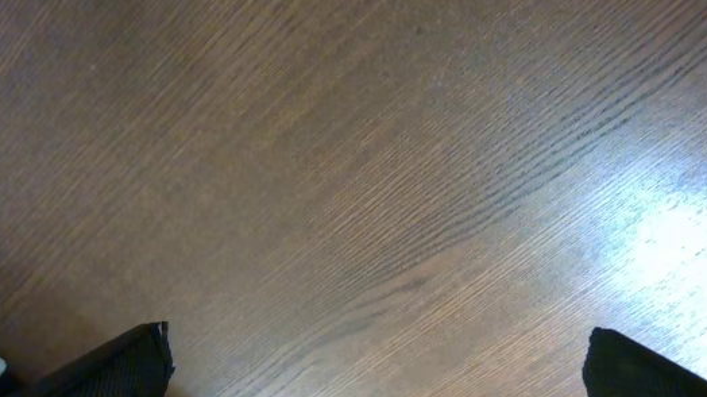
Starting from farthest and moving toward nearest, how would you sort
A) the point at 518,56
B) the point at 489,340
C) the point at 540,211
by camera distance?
the point at 489,340 → the point at 540,211 → the point at 518,56

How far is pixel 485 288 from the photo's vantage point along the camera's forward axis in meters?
0.285

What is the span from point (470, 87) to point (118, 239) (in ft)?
0.831

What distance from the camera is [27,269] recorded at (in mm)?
326

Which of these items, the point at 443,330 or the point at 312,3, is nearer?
the point at 312,3

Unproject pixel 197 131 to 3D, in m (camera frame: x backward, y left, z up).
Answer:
(-0.274, 0.096, 0.041)

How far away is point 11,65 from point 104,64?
62 millimetres

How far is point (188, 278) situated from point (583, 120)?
0.274 metres

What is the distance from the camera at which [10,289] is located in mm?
333

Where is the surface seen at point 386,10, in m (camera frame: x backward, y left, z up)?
(-0.236, -0.018, 0.103)

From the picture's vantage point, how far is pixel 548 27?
0.228 meters

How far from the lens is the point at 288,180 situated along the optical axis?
277 mm

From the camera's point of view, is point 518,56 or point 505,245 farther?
point 505,245

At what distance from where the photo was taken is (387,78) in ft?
0.814

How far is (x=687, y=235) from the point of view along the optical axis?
0.254m

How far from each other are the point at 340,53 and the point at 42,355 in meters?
0.327

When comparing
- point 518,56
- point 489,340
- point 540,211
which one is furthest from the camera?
point 489,340

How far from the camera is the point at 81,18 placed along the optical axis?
0.260 meters

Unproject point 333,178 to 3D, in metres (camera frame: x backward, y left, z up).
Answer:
(-0.273, 0.012, 0.012)

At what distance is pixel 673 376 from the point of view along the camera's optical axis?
0.068 meters

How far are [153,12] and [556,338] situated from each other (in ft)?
1.063

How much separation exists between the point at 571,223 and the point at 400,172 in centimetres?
10.9

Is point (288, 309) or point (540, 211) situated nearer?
point (540, 211)
